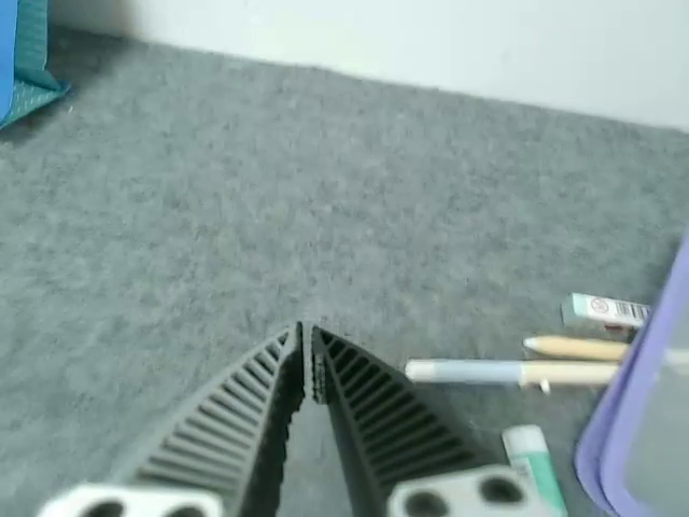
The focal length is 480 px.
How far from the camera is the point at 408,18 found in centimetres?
40.2

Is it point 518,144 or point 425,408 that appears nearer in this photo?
point 425,408

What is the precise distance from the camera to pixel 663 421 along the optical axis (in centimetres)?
26.5

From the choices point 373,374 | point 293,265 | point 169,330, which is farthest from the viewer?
point 293,265

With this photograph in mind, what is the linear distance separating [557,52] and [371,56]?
0.506 feet

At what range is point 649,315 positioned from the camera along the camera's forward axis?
0.291 metres

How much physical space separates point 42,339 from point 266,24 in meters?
0.310

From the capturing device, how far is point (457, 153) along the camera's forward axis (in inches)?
15.32

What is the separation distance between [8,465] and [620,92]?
501 mm

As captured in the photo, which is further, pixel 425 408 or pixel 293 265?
pixel 293 265

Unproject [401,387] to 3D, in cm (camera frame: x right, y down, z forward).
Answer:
(1.3, 2.8, 10.7)

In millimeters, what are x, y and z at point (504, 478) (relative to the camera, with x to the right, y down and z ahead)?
(25, 34, 76)

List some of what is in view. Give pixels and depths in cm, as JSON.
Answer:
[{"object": "small white labelled block", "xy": [606, 311], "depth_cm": 28.9}, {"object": "white wall", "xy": [430, 42], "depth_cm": 41.4}, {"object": "pouch", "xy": [604, 462], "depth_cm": 24.2}, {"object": "pale blue pen", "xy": [484, 373], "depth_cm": 26.4}, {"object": "yellow pen", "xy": [575, 346], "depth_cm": 28.3}, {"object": "white-and-green glue stick", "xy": [529, 449], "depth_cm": 23.3}]

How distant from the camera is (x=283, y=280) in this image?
30.0 cm

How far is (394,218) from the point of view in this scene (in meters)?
0.340

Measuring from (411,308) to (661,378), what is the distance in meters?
0.147

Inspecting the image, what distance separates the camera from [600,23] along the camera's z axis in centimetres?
38.1

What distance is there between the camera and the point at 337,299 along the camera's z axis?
29.5 centimetres
